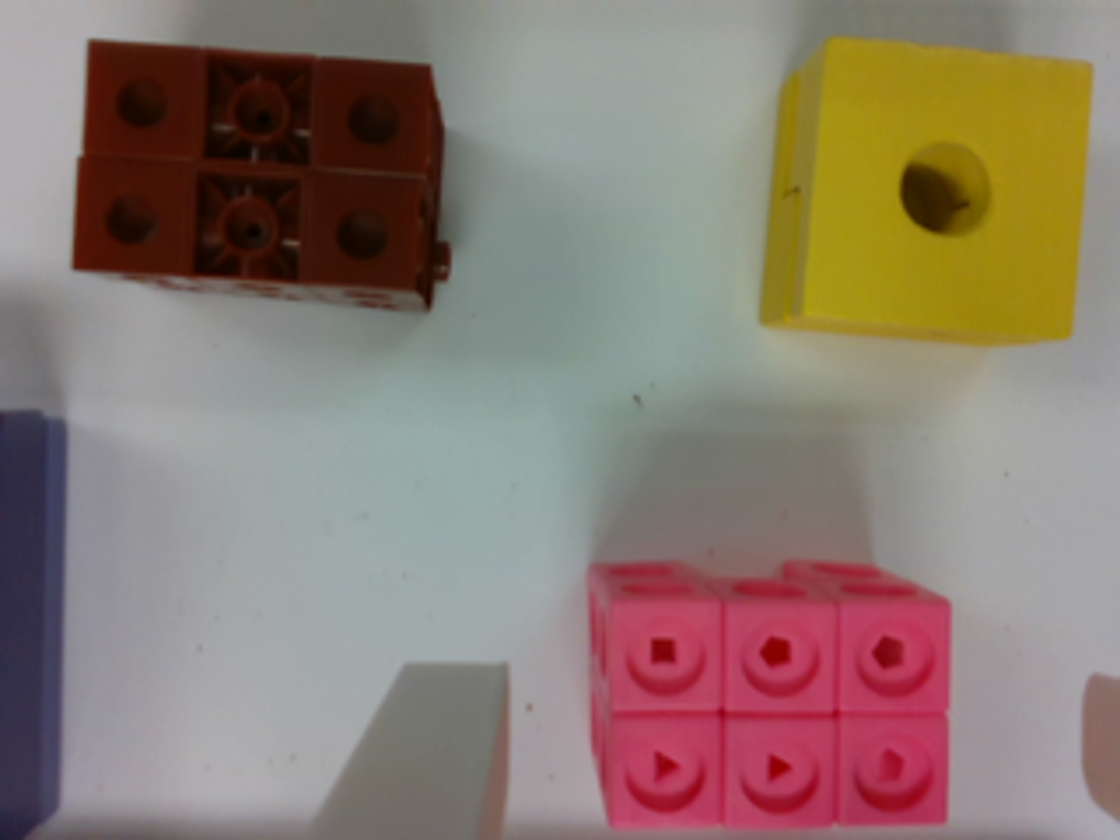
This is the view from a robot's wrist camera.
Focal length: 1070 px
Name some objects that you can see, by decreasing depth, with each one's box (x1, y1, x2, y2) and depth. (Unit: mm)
1. yellow block with hole: [763, 38, 1092, 343]; 218 mm
2. pink cube block: [588, 560, 700, 668]; 215 mm
3. pink cube block: [780, 560, 900, 584]; 213 mm
4. blue plastic object: [0, 413, 66, 840]; 201 mm
5. pink cube block: [836, 714, 948, 826]; 191 mm
6. pink cube block: [819, 581, 952, 714]; 190 mm
7. pink cube block: [724, 718, 836, 830]; 188 mm
8. pink cube block: [602, 714, 721, 830]; 186 mm
9. pink cube block: [592, 570, 721, 714]; 186 mm
10. pink cube block: [714, 578, 836, 714]; 186 mm

